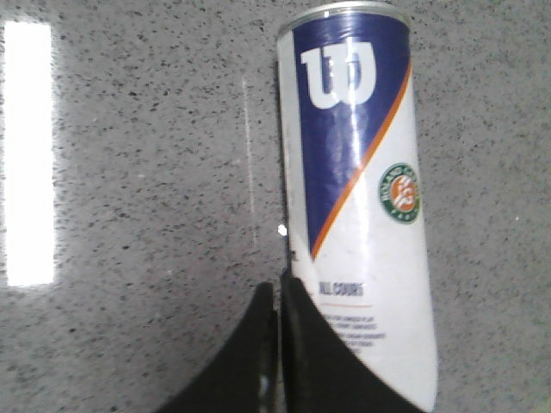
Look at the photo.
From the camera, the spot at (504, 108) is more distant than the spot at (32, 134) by 12cm.
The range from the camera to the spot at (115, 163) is 23cm.
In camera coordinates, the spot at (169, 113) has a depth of 24cm.
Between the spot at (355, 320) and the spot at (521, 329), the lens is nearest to the spot at (355, 320).
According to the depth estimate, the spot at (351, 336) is 20cm from the camera.
